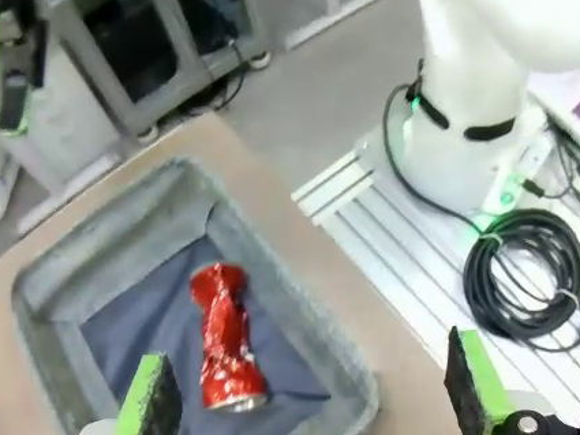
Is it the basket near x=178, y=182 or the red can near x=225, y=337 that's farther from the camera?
The basket, it's more distant.
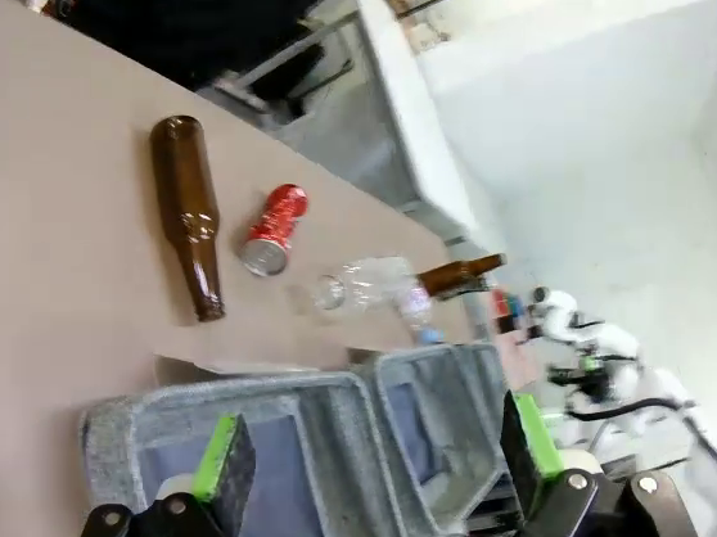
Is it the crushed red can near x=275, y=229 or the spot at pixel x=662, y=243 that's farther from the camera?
The spot at pixel x=662, y=243, it's more distant.
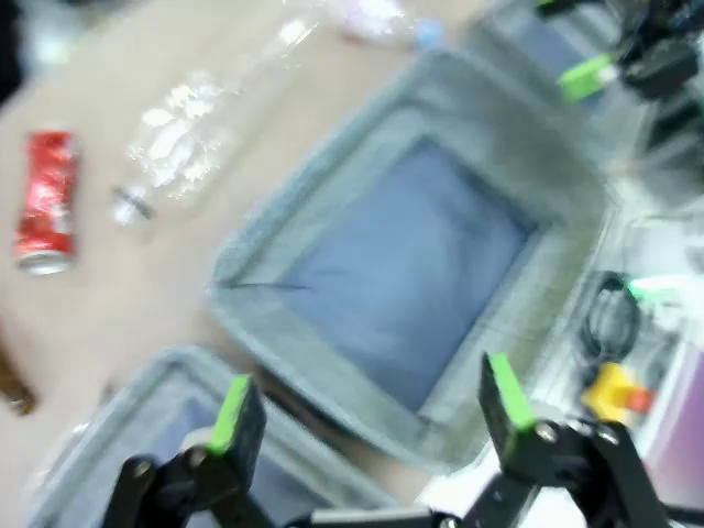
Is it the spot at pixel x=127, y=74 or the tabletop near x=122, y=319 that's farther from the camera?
The spot at pixel x=127, y=74, it's more distant.
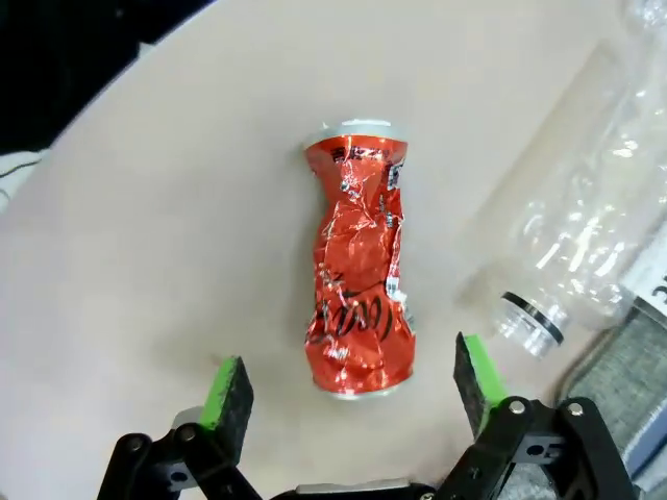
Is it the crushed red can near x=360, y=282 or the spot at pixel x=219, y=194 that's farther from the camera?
The spot at pixel x=219, y=194, it's more distant.
